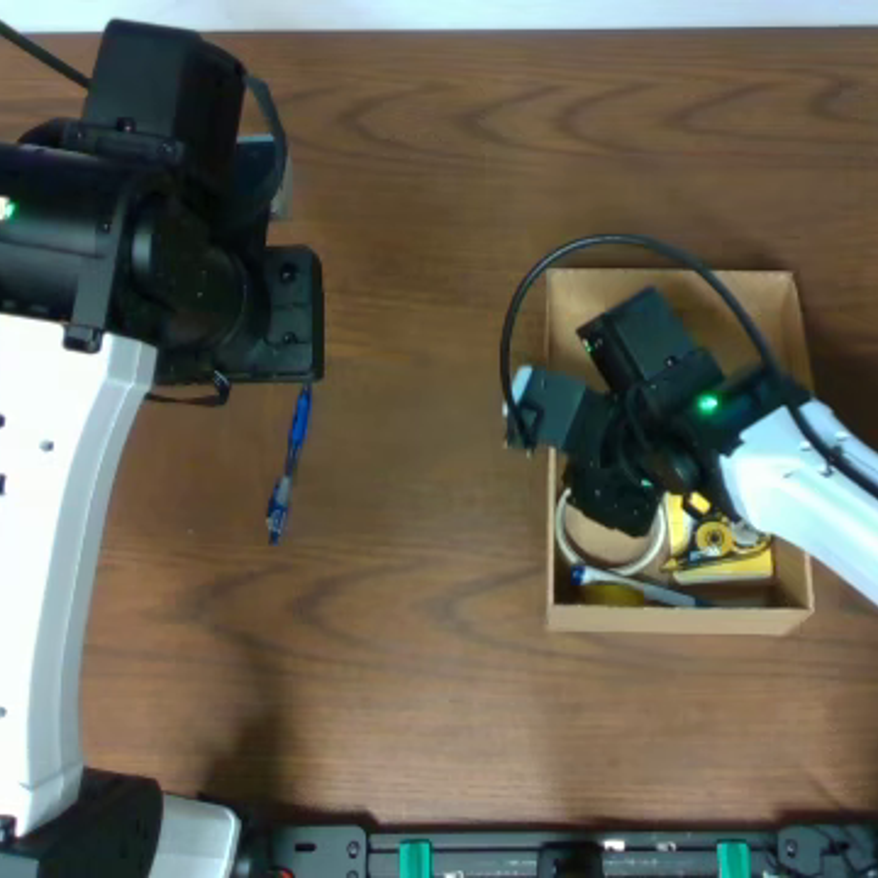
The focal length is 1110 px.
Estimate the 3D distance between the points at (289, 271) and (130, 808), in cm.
26.3
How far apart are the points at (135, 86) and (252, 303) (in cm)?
12.1
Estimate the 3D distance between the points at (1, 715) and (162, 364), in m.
0.228
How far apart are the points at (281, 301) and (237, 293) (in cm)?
4.4
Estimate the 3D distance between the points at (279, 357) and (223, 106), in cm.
13.1
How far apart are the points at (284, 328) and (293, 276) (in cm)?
2.6
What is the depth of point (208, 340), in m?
0.515
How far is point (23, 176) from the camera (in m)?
0.388
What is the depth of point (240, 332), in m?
0.536
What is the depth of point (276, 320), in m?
0.562
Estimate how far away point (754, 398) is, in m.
0.612
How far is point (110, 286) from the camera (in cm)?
38.2
